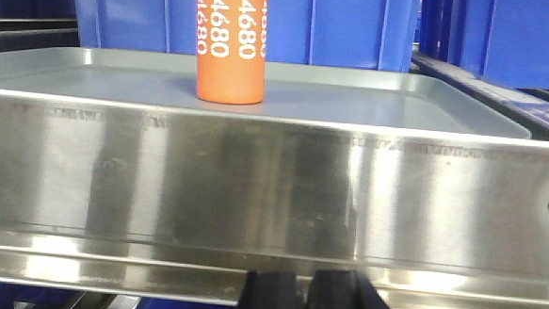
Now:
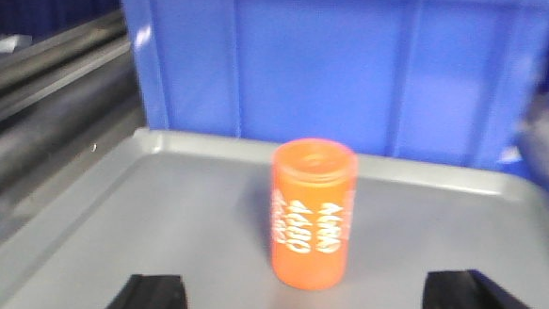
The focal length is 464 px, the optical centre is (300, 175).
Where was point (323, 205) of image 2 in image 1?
[239, 1]
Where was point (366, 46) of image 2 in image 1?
out of view
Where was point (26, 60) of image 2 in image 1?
out of view
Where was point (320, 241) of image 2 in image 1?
[238, 44]
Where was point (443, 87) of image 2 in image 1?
out of view
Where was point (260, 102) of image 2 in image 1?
[189, 19]
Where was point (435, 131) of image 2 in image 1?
[344, 41]
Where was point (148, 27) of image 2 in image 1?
out of view
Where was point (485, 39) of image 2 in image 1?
out of view
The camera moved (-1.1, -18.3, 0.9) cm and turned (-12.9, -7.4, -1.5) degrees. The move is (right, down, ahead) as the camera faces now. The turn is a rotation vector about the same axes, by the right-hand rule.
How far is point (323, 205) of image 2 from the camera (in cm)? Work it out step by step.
In image 1: (239, 1)
Lens distortion: small
With the camera's turn undone = (239, 1) rotated by (12.9, 7.4, 1.5) degrees = (302, -130)
Shift in y = -130 - 205 = -335 px
Pixels from centre = -130 - 175 = -305 px
Depth = (focal length * move down - pixels from centre * move ahead) / shift = (464 * (-18.3) - (-305) * 0.9) / (-335) = (-8491.2 - (-274.5)) / (-335) = -8216.7 / (-335) = 24.5 cm
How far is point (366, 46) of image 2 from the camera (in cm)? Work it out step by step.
In image 1: out of view, so can't triangulate
Estimated depth ~ 35.9 cm
